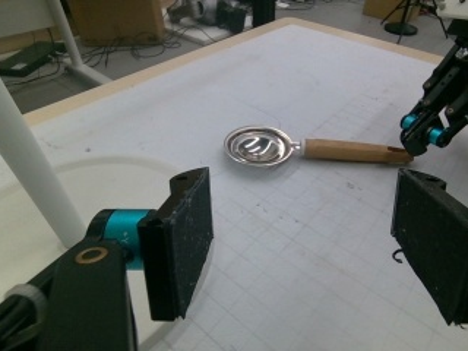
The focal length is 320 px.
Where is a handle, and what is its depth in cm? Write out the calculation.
Position in the image: (322, 149)
Endpoints: (304, 147), (412, 156)
Size in pixels = √((412 − 304)² + (156 − 147)²) = 108 px
Actual size ≈ 11.6 cm
Distance = focal length × actual size ÷ size in pixels = 320 × 11.6 ÷ 108 = 34.4 cm
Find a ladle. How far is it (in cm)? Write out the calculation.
Position in the image: (259, 146)
Endpoints: (225, 146), (394, 146)
Size in pixels = 394 − 225 = 169 px
Actual size ≈ 18.1 cm
Distance = focal length × actual size ÷ size in pixels = 320 × 18.1 ÷ 169 = 34.3 cm
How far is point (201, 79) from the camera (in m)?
0.48
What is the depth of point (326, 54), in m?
0.57
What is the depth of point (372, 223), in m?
0.28
